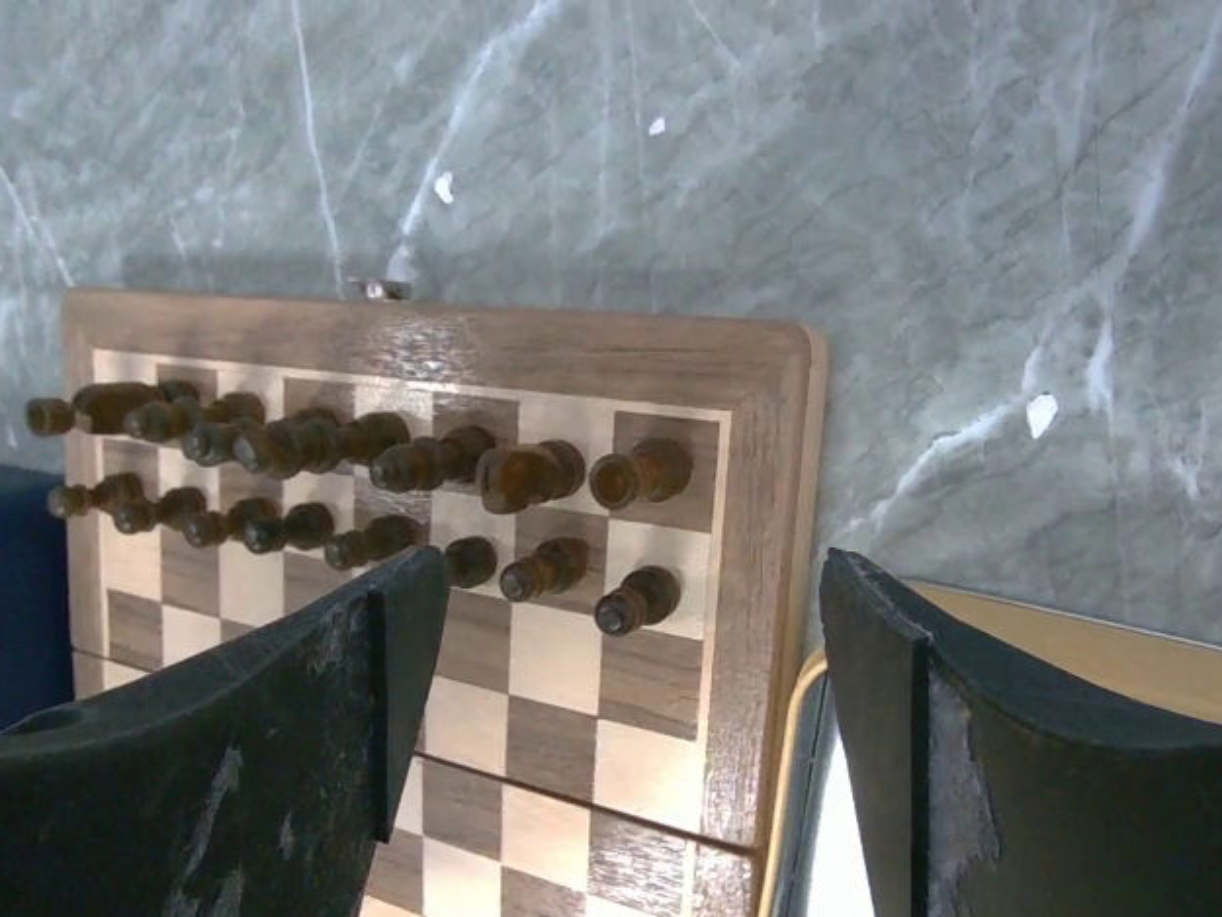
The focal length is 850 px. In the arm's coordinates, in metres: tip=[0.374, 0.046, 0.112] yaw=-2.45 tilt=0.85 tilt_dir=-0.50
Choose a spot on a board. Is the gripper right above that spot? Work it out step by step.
Board: at (622, 724)
Going straight down, the gripper lands at: (763, 510)
Error right in the picture ≈ -0.041 m
Error up in the picture ≈ -0.066 m
Picture right, in the arm's axes = (cos(yaw), sin(yaw)) = (cos(-2.45), sin(-2.45)) = (-0.770, -0.638)
Picture up, in the arm's axes = (-sin(yaw), cos(yaw)) = (0.638, -0.770)
Move = error right × picture right + error up × picture up = -0.041 × (-0.770, -0.638) + (-0.066) × (0.638, -0.770) = (-0.011, 0.077) m
Target = tip + move = (0.374, 0.046) + (-0.011, 0.077) = (0.363, 0.123) m
Length of the move = √((-0.011)² + 0.077²) = 0.078 m
Lined up (within 0.02 m)? 0.078 ≥ 0.02, so no
